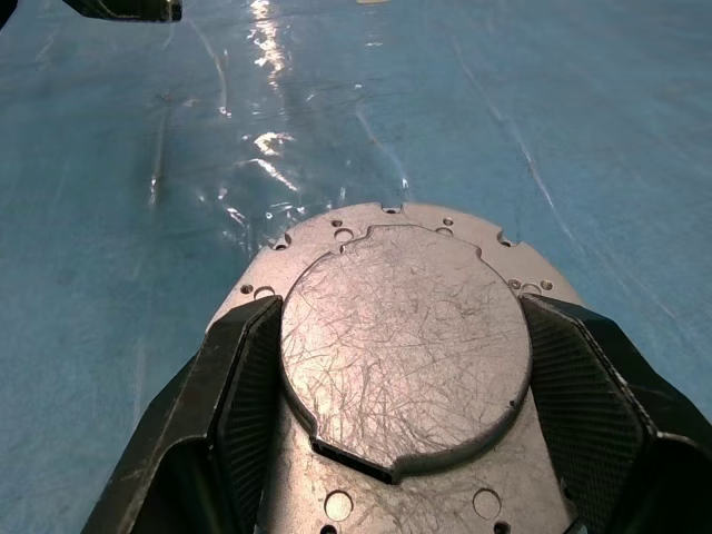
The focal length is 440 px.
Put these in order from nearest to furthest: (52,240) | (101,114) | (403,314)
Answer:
(403,314) < (52,240) < (101,114)

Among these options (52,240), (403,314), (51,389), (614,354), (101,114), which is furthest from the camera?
(101,114)

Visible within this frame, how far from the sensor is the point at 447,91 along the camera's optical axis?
227 mm

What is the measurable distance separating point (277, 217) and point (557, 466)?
5.15 inches

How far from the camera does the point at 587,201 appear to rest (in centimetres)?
17.7

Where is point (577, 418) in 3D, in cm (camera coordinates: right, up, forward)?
(3.8, -2.5, 7.4)

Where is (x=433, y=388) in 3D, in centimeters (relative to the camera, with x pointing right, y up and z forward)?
(1.5, -2.2, 8.4)

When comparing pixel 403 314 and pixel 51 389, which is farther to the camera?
pixel 51 389

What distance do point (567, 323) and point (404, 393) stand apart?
0.033m

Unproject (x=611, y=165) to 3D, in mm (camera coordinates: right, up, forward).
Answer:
(112, 47, 190)

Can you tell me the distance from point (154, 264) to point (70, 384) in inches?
1.88

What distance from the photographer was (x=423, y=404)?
0.082 m

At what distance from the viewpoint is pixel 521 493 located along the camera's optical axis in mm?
77

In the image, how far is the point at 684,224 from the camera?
0.553 feet

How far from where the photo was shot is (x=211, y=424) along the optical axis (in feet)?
0.200

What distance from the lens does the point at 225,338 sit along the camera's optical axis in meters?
0.078

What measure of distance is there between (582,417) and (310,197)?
0.445 ft

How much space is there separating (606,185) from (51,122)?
0.265m

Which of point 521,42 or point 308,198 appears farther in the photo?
point 521,42

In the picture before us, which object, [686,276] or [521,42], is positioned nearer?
[686,276]

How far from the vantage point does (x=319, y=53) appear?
0.257 meters

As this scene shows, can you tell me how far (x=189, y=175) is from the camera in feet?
0.619

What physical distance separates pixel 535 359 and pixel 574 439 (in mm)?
19
